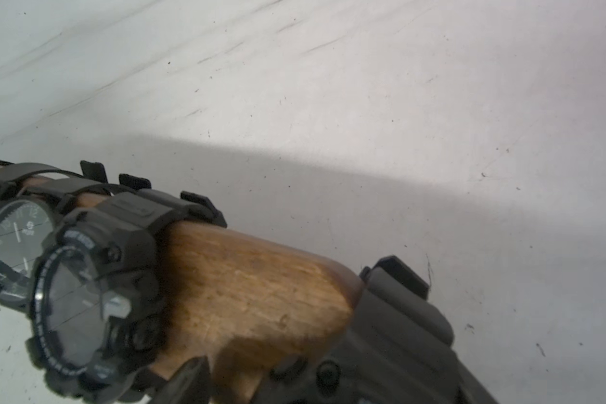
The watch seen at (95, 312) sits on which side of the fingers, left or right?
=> Left
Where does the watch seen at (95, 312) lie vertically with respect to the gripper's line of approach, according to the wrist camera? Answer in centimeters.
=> 1.6 cm up
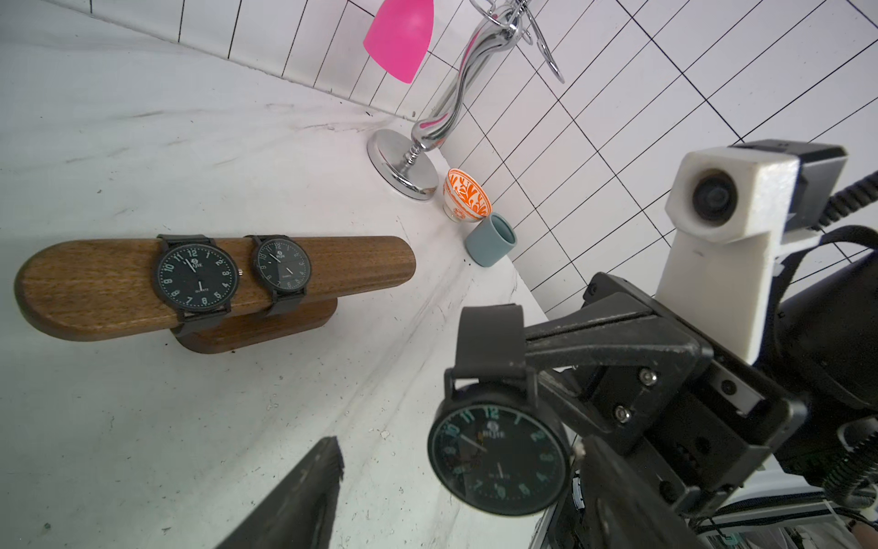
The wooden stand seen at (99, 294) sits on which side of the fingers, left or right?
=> Left
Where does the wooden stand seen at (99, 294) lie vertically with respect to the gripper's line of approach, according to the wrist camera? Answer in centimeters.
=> 1.0 cm up
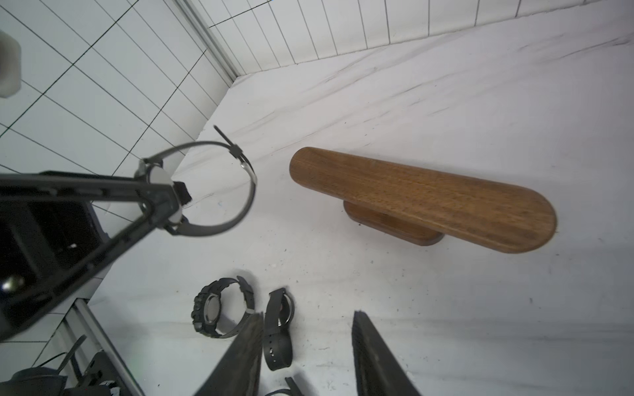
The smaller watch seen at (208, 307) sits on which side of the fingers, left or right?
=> Left
